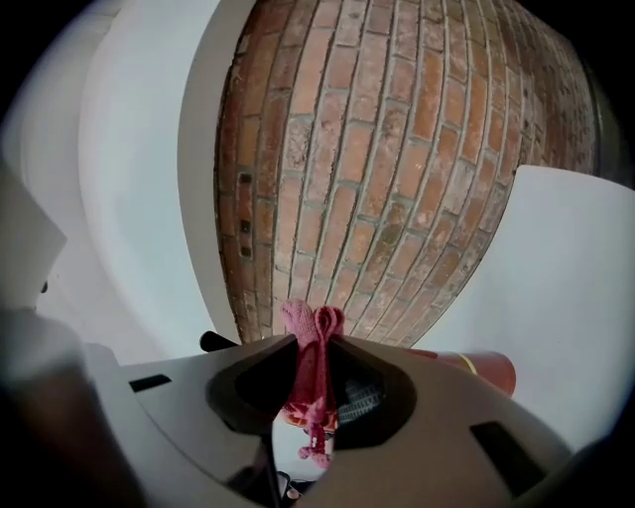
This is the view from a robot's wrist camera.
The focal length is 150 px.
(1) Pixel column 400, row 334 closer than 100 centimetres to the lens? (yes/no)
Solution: yes
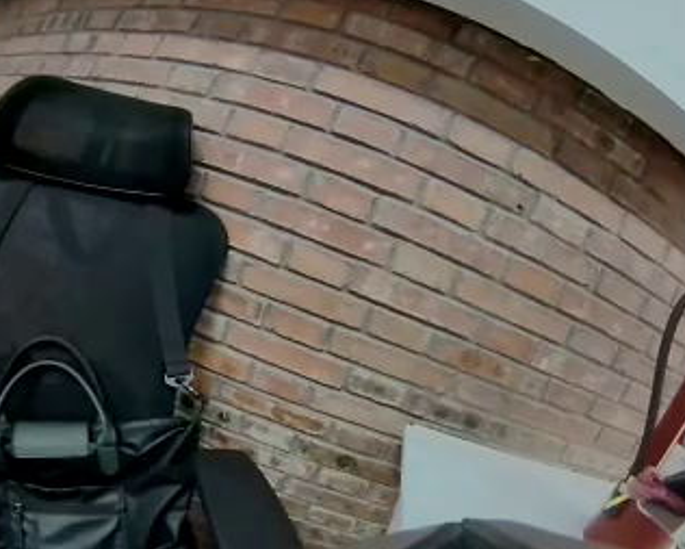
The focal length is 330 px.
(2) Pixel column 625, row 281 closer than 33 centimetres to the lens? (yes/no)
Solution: no
